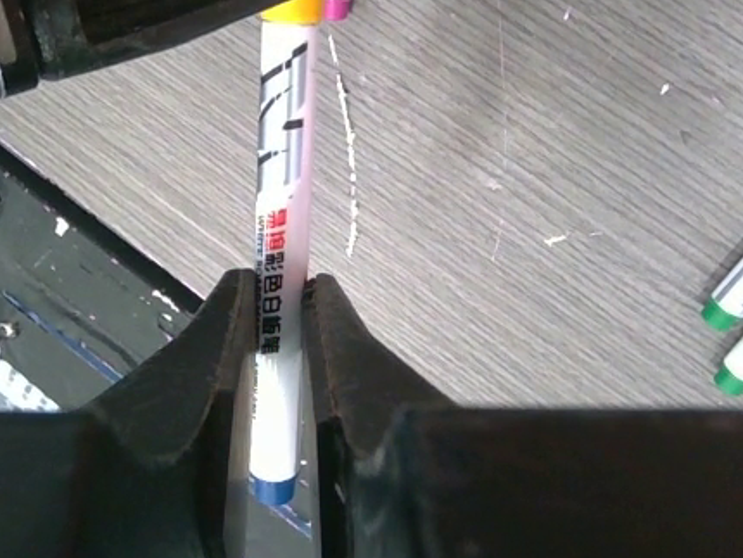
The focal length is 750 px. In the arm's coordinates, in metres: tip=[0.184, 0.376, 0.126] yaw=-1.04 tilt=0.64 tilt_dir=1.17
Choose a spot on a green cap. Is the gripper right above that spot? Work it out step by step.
Green cap: at (719, 320)
Going straight down, the gripper lands at: (423, 136)
Gap right in the image: about 0.094 m
Gap up in the image: about -0.045 m
Image right, in the arm's axes = (cos(yaw), sin(yaw)) = (cos(-1.04), sin(-1.04)) = (0.506, -0.862)
Image up, in the arm's axes = (-sin(yaw), cos(yaw)) = (0.862, 0.506)
Move = gap right * image right + gap up * image up = 0.094 * (0.506, -0.862) + (-0.045) * (0.862, 0.506) = (0.009, -0.104) m
Goal = tip + move = (0.184, 0.376) + (0.009, -0.104) = (0.193, 0.272) m
Length of the move = sqrt(0.009^2 + (-0.104)^2) = 0.104 m
Lined up (within 0.02 m)? 0.104 >= 0.02, so no
